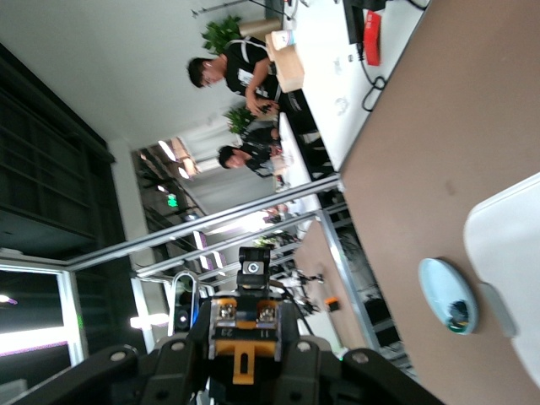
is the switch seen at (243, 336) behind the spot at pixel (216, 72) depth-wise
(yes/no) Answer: No.
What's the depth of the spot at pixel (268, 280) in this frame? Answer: 15.7 cm.
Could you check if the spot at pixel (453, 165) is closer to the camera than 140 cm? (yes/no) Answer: Yes.
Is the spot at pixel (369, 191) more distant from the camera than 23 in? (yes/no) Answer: Yes.
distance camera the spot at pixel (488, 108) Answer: 50.3 cm.
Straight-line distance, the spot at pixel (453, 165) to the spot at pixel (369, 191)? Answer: 47.4 cm.
